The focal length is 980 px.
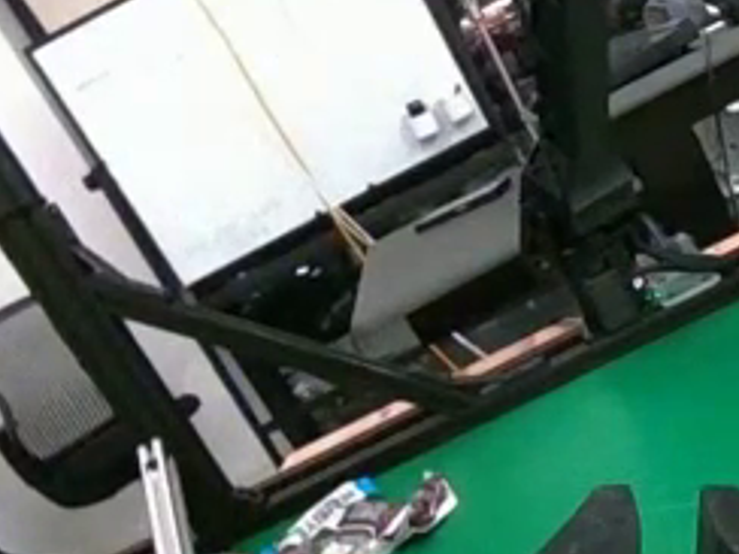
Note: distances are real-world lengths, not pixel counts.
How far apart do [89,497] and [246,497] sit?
2.969 metres

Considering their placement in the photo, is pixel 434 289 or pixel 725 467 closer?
pixel 725 467

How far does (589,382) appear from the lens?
2.406 ft

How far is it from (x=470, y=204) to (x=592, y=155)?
2.701 feet

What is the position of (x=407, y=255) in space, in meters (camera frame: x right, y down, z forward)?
(0.057, -0.028, 1.379)

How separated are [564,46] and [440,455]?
0.326 m

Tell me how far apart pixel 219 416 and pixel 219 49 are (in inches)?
51.52

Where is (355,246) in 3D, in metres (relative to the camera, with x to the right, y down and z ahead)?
(-0.030, -0.103, 3.565)

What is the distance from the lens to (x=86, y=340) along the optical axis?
81.7 cm

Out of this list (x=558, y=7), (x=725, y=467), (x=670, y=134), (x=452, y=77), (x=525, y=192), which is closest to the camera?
(x=725, y=467)

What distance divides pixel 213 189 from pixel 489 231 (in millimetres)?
2515

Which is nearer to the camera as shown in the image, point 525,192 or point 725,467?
point 725,467

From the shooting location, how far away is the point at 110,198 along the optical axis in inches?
146.55

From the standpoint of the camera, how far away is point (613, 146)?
694mm

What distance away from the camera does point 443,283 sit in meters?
1.102

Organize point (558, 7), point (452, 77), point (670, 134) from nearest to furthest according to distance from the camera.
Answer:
point (558, 7) < point (670, 134) < point (452, 77)

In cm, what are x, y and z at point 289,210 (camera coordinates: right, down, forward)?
(-25.8, -22.8, 363.1)

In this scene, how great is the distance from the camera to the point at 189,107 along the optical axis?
3.608m

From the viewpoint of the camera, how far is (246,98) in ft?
11.742

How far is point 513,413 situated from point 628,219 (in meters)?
0.181

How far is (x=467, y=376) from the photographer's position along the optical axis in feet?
2.797

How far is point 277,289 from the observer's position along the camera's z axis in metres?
3.694
